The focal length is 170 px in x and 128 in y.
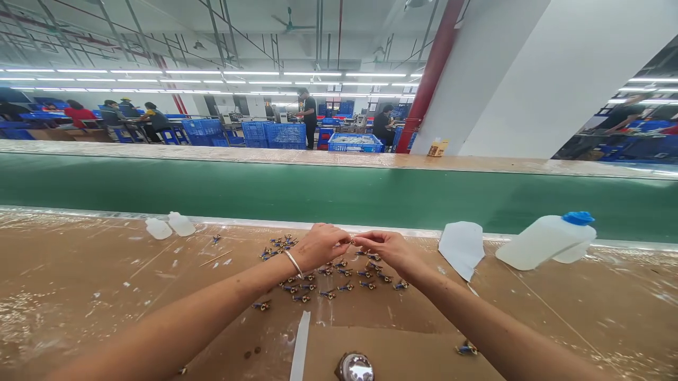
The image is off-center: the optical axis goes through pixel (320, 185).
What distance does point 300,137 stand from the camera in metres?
2.46

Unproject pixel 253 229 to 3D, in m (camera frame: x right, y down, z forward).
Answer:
(-0.172, 0.148, 0.423)

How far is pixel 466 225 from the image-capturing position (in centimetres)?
41.3

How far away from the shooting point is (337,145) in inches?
50.96

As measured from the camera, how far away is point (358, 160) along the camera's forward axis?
1.01 meters

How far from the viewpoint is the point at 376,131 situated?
2816mm

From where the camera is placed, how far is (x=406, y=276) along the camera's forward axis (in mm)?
241

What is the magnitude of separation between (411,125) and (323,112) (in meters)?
5.28

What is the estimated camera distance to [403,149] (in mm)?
1704

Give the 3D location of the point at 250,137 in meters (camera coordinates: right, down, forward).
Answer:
(-1.161, -1.058, 2.718)

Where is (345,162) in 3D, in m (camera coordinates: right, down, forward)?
(0.147, -0.192, 0.996)

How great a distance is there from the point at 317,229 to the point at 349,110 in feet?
21.69

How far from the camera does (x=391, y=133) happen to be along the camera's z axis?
111.46 inches

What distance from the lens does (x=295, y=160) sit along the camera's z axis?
1.03m

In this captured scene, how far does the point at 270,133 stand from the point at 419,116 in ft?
6.41

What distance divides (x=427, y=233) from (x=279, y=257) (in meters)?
0.38
